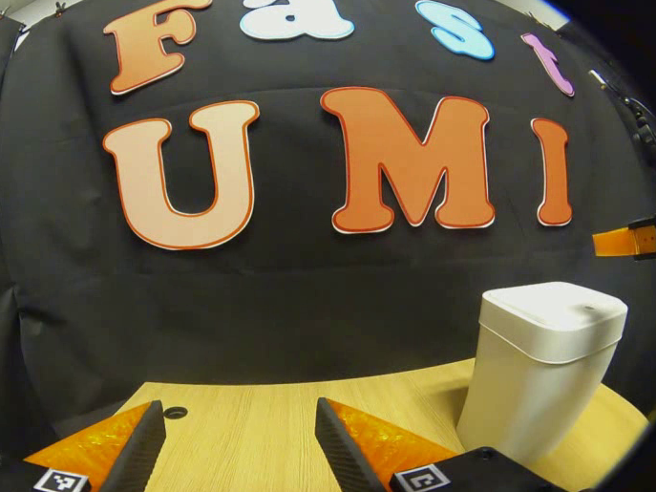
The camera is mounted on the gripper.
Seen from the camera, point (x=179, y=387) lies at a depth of 0.329 m.
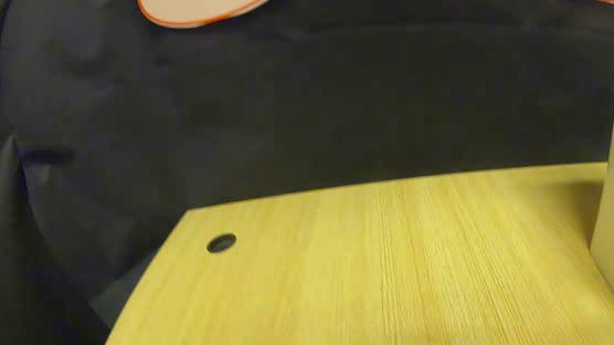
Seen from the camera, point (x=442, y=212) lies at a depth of 0.294 m.
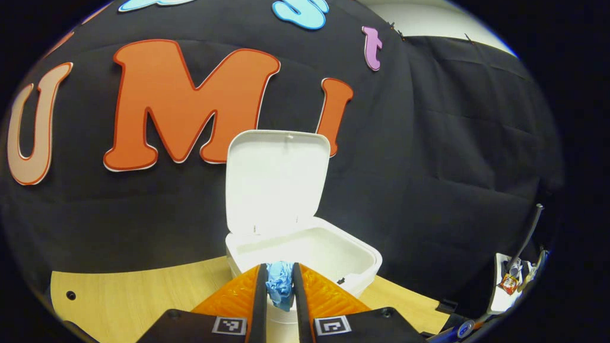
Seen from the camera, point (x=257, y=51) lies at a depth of 0.384 m.
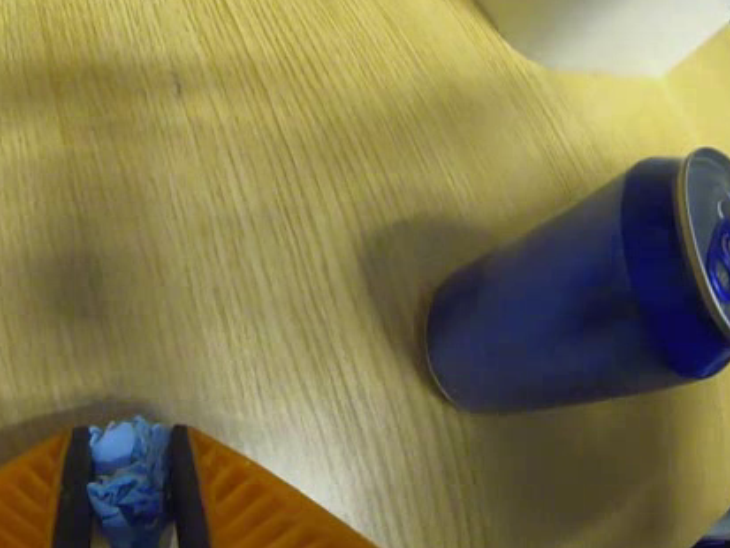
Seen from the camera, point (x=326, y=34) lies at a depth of 0.222 m.
